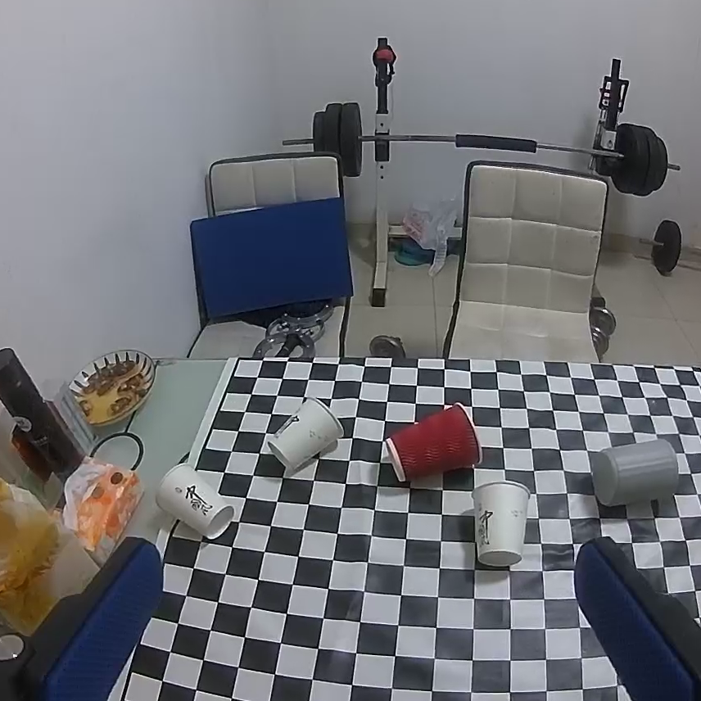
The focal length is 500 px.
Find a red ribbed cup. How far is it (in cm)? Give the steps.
Pixel: (434, 444)
Opposite edges: (393, 468), (474, 430)
Apparent size = sqrt((474 - 393)**2 + (468 - 430)**2) = 89 px
Physical size ~ 11.6 cm
Distance from the camera = focal length * physical size / apparent size = 500 * 11.6 / 89 = 65.2 cm
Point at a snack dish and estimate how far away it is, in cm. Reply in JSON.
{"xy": [113, 386], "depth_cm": 81.9}
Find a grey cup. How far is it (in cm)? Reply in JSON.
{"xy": [637, 470], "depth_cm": 59.1}
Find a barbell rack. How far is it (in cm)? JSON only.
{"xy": [486, 145], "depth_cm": 186.7}
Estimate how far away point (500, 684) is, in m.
0.479
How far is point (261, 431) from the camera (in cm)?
75.5
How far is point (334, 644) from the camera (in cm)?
52.6
